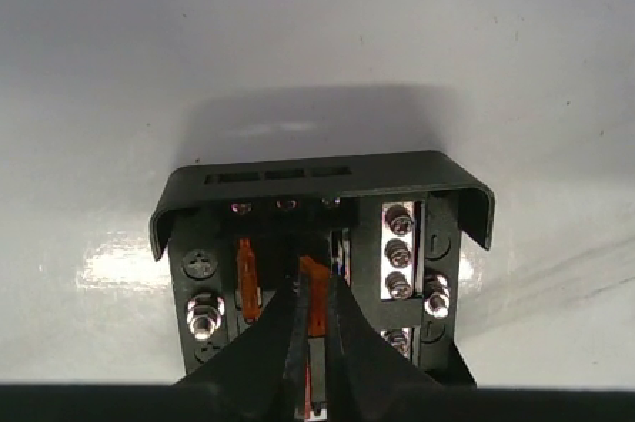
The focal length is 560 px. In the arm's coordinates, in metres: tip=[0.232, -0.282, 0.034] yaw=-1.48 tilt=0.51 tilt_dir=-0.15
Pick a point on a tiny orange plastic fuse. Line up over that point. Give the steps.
Tiny orange plastic fuse: pixel (249, 285)
Where the gripper would land: (290, 266)
Gap right in the image: about -0.011 m
Gap up in the image: about -0.004 m
Image right, in the arm's axes = (cos(yaw), sin(yaw)) = (cos(-1.48), sin(-1.48)) = (0.091, -0.996)
Image up, in the arm's axes = (-sin(yaw), cos(yaw)) = (0.996, 0.091)
Move = gap right * image right + gap up * image up = -0.011 * (0.091, -0.996) + (-0.004) * (0.996, 0.091) = (-0.005, 0.011) m
Goal = tip + move = (0.232, -0.282) + (-0.005, 0.011) = (0.227, -0.271) m
Length of the move = sqrt((-0.005)^2 + 0.011^2) = 0.012 m
Lined up to begin with (within 0.02 m)? 0.012 < 0.02, so yes
